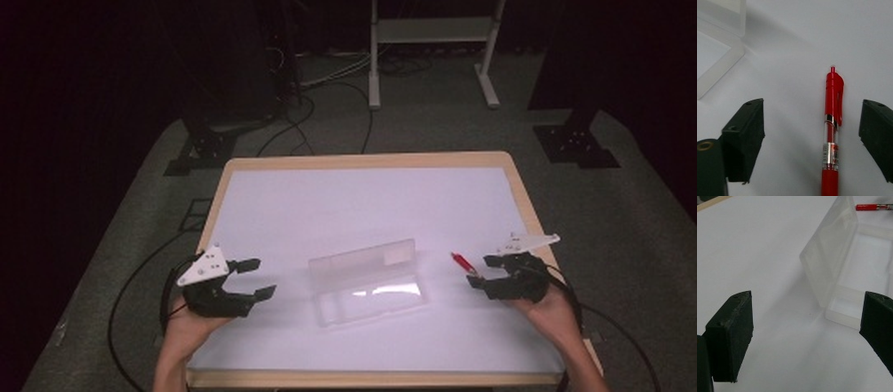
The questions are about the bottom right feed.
Is the point at (825, 217) set back farther from the camera than the point at (891, 359)?
(A) No (B) Yes
Answer: (B)
Which is at a greater distance from the camera, the point at (789, 306) or the point at (775, 259)?
(A) the point at (789, 306) (B) the point at (775, 259)
Answer: (B)
Say how far the point at (825, 217) is from the point at (745, 389).
(A) 0.903m (B) 0.207m (C) 0.433m (D) 1.886m
Answer: (B)
